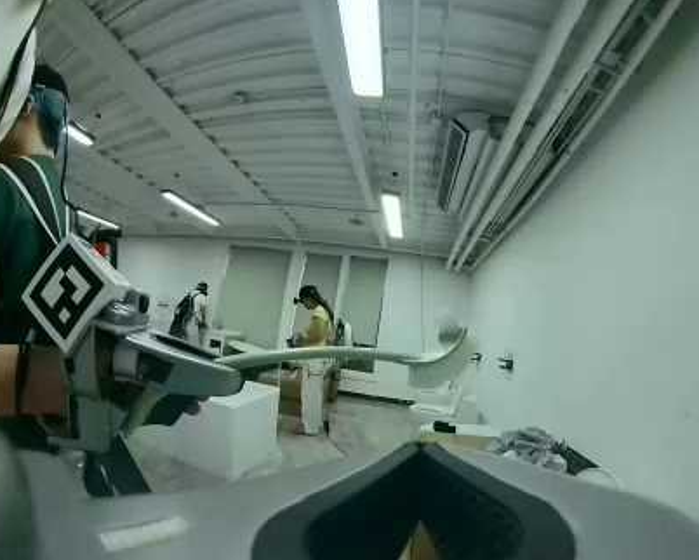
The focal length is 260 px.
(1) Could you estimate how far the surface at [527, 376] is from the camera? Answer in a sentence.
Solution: The camera is 1.54 m from the surface at [527, 376].
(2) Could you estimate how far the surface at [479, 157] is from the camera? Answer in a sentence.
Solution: The camera is 1.82 m from the surface at [479, 157].
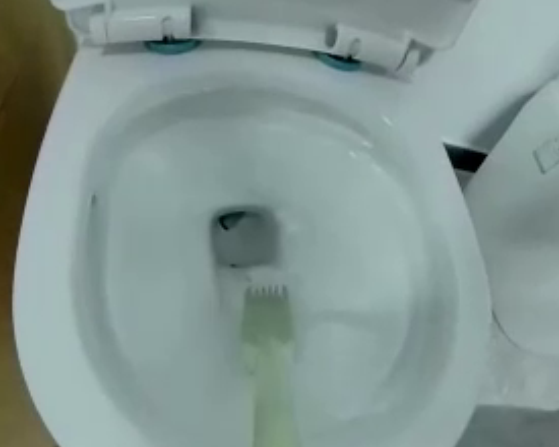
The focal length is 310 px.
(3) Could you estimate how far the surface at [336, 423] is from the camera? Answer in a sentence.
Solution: The camera is 0.20 m from the surface at [336, 423].
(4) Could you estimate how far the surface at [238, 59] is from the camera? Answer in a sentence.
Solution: The camera is 0.29 m from the surface at [238, 59].
